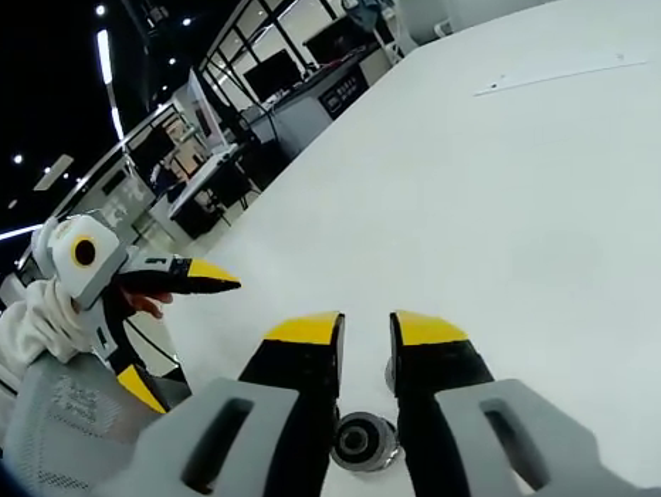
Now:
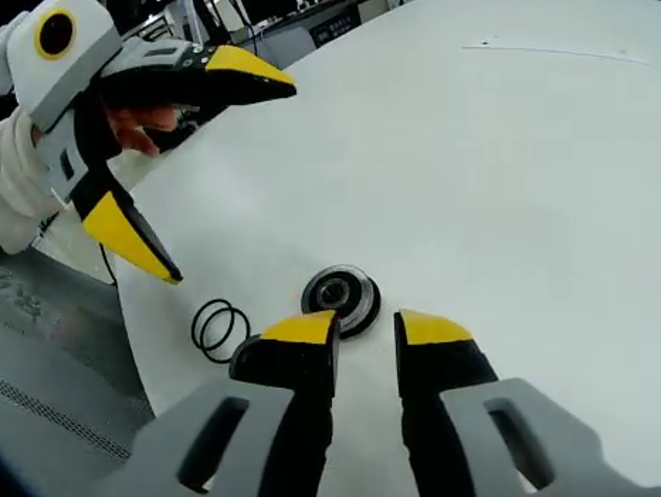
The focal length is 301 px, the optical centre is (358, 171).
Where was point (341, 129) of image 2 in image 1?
[375, 207]
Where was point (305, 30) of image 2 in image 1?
[314, 99]
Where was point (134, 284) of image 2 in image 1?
[200, 378]
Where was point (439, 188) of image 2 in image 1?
[479, 251]
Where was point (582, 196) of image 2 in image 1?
[609, 227]
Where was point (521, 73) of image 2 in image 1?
[531, 112]
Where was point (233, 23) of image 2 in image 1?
[242, 102]
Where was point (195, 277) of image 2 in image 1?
hidden
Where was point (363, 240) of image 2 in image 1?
[420, 314]
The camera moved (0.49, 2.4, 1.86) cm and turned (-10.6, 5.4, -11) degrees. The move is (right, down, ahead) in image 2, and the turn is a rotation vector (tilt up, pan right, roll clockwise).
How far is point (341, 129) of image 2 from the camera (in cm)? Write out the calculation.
Same point in image 1: (375, 207)
Lens distortion: small
With the camera's turn undone = (375, 207) rotated by (10.6, -5.4, 11) degrees = (345, 151)
Parallax in y = 151 - 129 = 22 px
Pixels from centre = 151 - 171 = -20 px
Depth = (focal length · move down - pixels from centre · move ahead) / parallax = (301 · 2.4 - (-20) · 1.86) / 22 = (722.4 - (-37.2)) / 22 = 759.6 / 22 = 34.5 cm
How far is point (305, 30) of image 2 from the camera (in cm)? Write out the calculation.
Same point in image 1: (314, 99)
Lens distortion: too large to triangulate
Depth ≈ 194.8 cm
